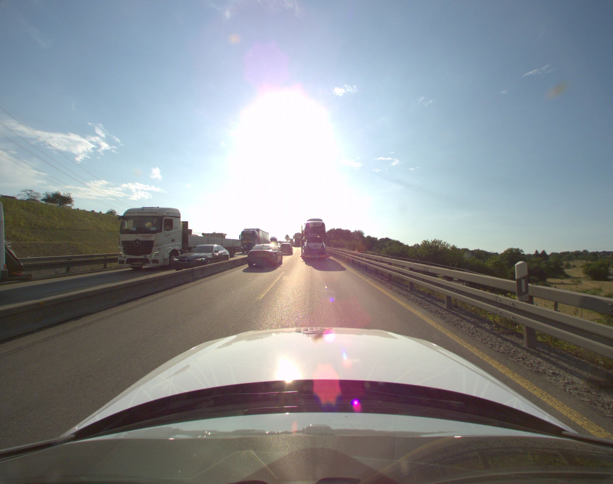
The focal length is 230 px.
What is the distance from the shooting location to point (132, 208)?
43.4 ft

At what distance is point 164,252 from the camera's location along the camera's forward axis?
518 inches

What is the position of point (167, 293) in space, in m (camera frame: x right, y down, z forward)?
(-4.36, 1.58, 6.96)

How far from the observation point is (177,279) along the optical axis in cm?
835

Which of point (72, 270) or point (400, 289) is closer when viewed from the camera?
point (400, 289)

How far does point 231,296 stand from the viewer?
655 centimetres

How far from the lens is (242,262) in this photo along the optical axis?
16.1 metres

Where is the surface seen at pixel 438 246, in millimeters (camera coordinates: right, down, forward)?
(31576, 1352, 56907)

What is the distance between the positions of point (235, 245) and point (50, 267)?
1657 cm

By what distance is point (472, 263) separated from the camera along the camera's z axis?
5414 cm

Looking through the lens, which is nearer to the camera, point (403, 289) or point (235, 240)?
point (403, 289)

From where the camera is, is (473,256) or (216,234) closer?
(216,234)

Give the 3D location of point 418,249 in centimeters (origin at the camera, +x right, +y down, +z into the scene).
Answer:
(2716, 220, 5791)

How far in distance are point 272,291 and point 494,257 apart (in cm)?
5709

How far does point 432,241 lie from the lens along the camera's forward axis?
5844 centimetres

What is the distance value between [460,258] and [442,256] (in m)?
3.60

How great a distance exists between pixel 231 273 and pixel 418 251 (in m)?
56.9

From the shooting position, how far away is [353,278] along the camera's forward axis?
9768mm

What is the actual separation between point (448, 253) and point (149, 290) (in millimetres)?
60518

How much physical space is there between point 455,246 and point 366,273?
5559 cm

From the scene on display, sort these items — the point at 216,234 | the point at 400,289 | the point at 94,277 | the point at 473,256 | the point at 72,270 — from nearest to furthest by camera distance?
the point at 400,289 → the point at 94,277 → the point at 72,270 → the point at 216,234 → the point at 473,256

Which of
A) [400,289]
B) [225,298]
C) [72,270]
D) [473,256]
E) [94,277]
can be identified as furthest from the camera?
[473,256]

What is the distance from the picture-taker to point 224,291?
281 inches
